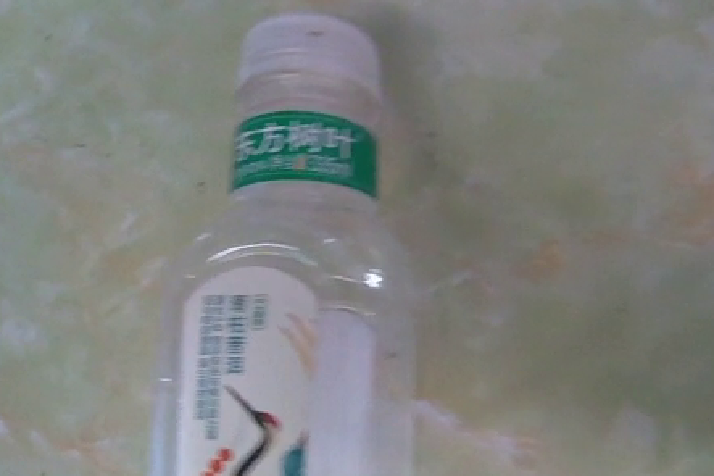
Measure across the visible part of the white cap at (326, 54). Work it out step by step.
True span ≈ 3.7 cm
Opposite edges: (243, 46), (378, 59)
Apparent span = √((378 - 243)² + (59 - 46)²) = 136 px
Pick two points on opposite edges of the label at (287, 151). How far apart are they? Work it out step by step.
True span ≈ 3.6 cm
Opposite edges: (236, 149), (376, 155)
Apparent span = √((376 - 236)² + (155 - 149)²) = 140 px
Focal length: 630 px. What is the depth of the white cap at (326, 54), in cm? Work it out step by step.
Distance from the camera = focal length · true span / apparent span = 630 · 3.7 / 136 = 17.1 cm
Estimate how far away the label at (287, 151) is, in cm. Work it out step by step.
Distance from the camera = focal length · true span / apparent span = 630 · 3.6 / 140 = 16.2 cm
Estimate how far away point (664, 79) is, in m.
0.195
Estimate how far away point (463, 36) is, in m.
0.207
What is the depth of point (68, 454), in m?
0.204
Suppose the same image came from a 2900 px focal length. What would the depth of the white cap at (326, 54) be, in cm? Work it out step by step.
Distance from the camera = focal length · true span / apparent span = 2900 · 3.7 / 136 = 78.9 cm
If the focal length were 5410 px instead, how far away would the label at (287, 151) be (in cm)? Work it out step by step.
Distance from the camera = focal length · true span / apparent span = 5410 · 3.6 / 140 = 139.1 cm
